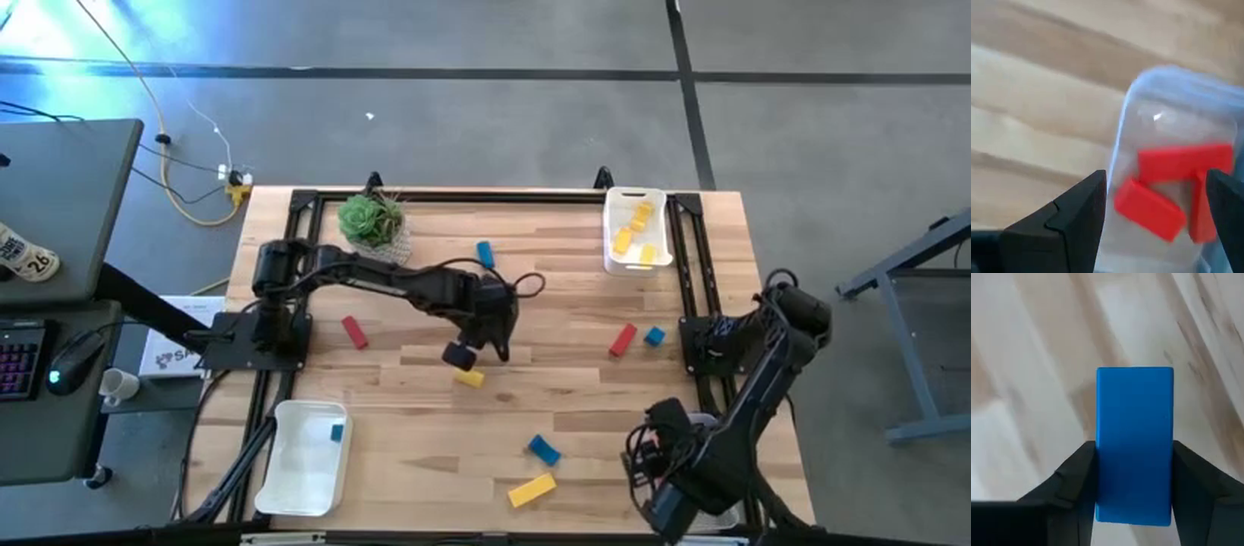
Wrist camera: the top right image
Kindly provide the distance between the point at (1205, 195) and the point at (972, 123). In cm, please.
It's about 21.7 centimetres.
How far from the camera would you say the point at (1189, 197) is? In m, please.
Its depth is about 0.244 metres.
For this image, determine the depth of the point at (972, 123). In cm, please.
It's roughly 22.6 centimetres from the lens.
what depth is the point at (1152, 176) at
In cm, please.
Its depth is about 22.0 centimetres.
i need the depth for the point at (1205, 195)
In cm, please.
Around 21.7 centimetres.
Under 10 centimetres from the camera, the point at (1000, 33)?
No
